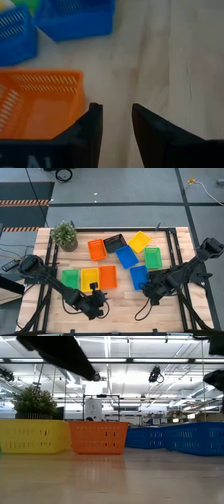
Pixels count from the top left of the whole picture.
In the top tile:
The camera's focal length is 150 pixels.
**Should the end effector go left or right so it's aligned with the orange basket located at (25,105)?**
left

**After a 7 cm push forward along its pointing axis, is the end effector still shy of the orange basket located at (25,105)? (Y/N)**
Y

